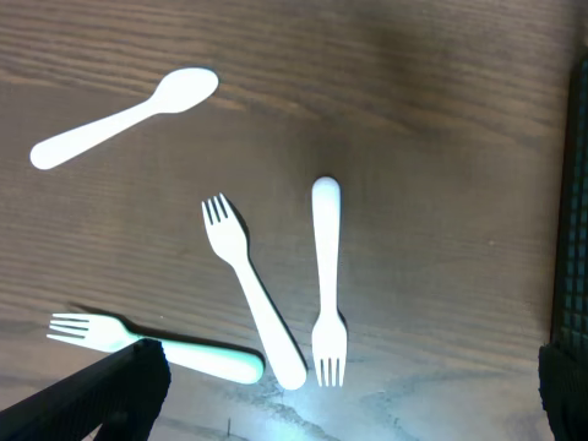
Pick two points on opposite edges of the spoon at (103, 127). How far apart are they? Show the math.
Real size ≈ 16.1 cm
Edges: (33, 163), (213, 73)
Size in the image = √((213 - 33)² + (163 - 73)²) = 201 px
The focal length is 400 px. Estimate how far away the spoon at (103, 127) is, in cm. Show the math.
Distance = focal length · real size / size in the image = 400 · 16.1 / 201 = 32.0 cm
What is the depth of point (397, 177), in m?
0.319
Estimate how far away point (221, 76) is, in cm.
32.6
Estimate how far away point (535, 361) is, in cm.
30.6
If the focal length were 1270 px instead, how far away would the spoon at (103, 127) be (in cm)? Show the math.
Distance = focal length · real size / size in the image = 1270 · 16.1 / 201 = 101.7 cm
